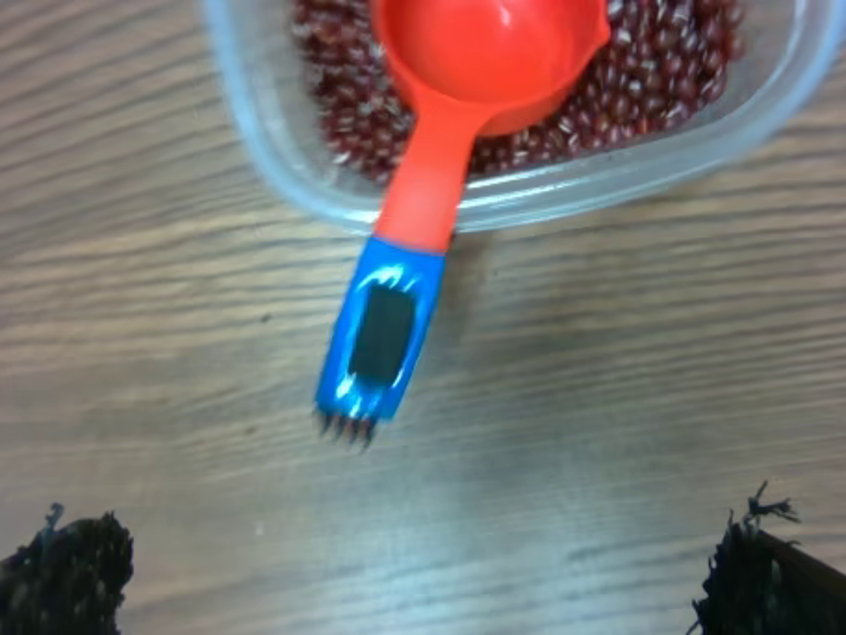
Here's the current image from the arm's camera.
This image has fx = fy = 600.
(1) How far sideways must you move the gripper to be aligned with the orange scoop seen at (x=487, y=56)?
Solution: Around 1.9 centimetres right.
(2) For alignment with the bowl seen at (x=794, y=28), is a rightward move of the end effector required?
Solution: yes
(3) Tell me the along-axis distance from the gripper's tips to the bowl seen at (x=794, y=28).
Solution: It's 9.7 centimetres.
(4) I'd like to know the vertical offset, gripper frame, from my fingers' line to the orange scoop seen at (x=487, y=56).
Solution: Shift 7.1 centimetres up to line up.
